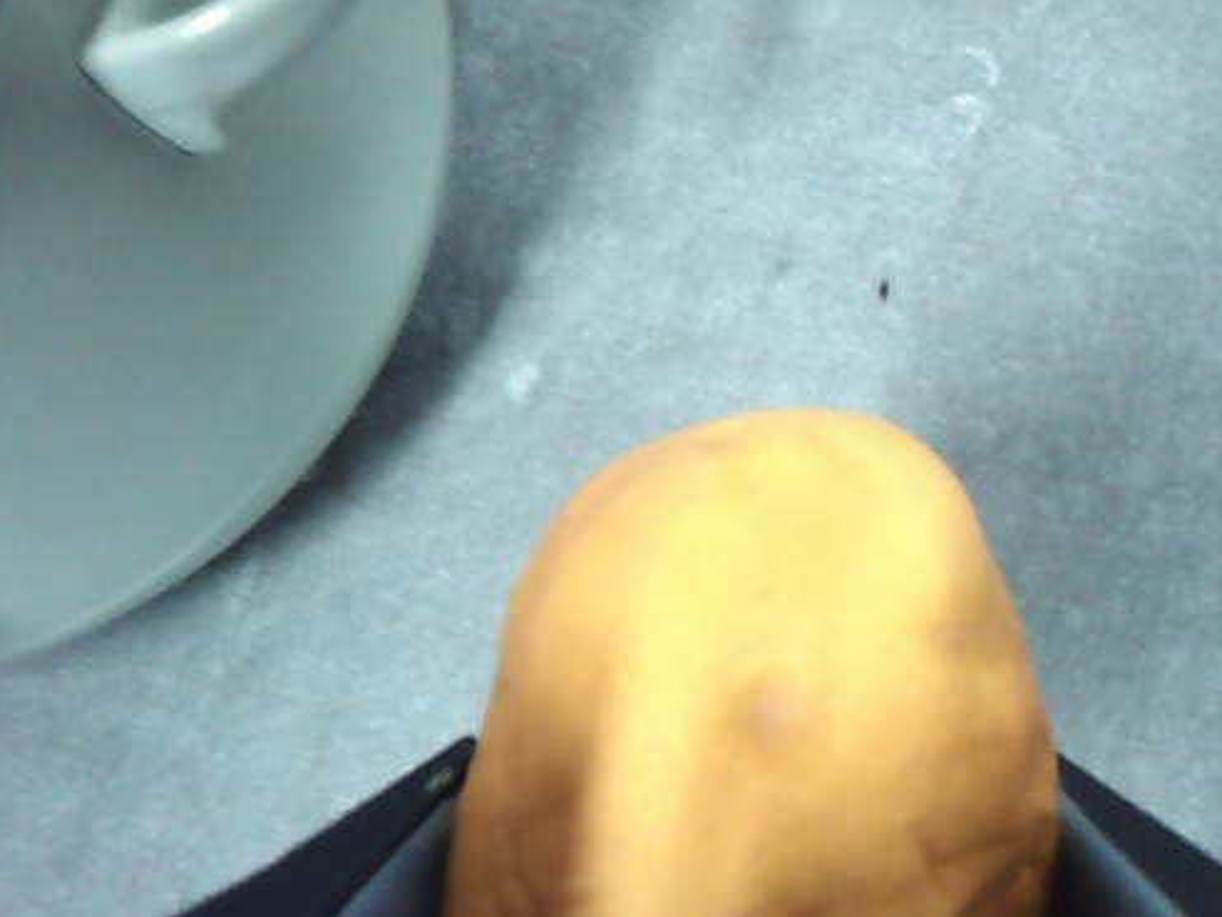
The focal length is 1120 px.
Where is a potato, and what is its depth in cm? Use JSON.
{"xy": [753, 779], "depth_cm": 8.5}
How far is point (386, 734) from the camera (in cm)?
25.5
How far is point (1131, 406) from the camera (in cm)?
24.5
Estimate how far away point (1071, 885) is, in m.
0.11
